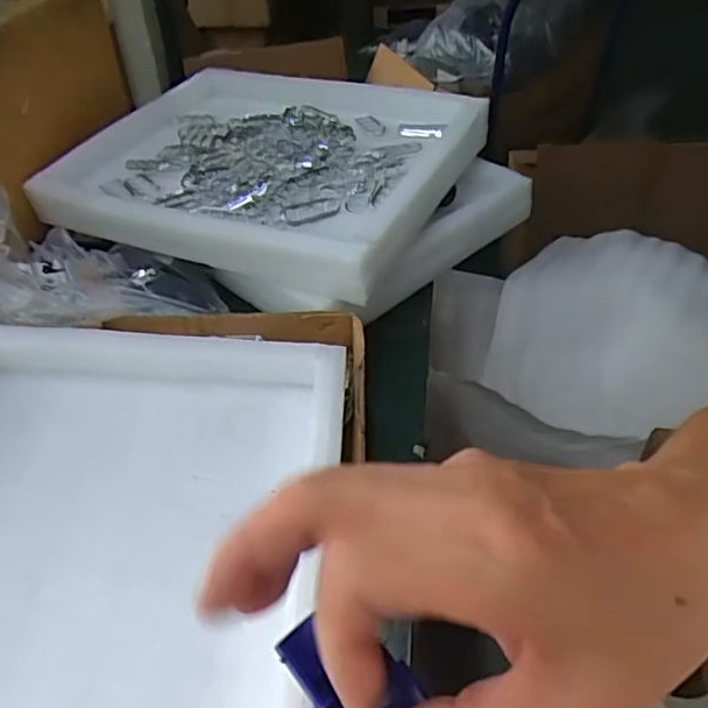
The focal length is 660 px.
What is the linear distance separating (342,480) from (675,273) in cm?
100.9

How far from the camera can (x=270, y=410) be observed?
0.418m

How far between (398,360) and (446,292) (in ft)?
2.057

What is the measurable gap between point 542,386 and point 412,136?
21.64 inches

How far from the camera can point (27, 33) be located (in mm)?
588

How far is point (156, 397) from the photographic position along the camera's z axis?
1.424 feet

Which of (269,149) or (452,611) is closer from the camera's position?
(452,611)

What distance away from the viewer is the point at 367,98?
686 mm

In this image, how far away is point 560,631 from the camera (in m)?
0.178

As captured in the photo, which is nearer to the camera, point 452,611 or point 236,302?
point 452,611

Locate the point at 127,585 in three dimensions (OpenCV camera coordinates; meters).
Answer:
(-0.119, 0.121, 0.344)

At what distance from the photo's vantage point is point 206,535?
36.4cm

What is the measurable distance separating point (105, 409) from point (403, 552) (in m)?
0.303

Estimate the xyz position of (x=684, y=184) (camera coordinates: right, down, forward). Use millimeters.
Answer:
(738, -379, 1470)

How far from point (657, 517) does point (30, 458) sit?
0.356 metres

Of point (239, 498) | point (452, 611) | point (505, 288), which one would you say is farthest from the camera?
point (505, 288)

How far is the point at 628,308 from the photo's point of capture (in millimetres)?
1044

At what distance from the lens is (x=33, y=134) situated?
615 mm

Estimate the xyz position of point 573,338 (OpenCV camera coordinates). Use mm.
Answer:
(351, -25, 1054)

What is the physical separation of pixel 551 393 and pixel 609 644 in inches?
35.94

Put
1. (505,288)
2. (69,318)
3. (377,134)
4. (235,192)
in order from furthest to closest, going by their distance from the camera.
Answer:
(505,288) → (377,134) → (235,192) → (69,318)

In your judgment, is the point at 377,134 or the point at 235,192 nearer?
the point at 235,192

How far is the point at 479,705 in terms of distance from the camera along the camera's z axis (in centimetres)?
18.7
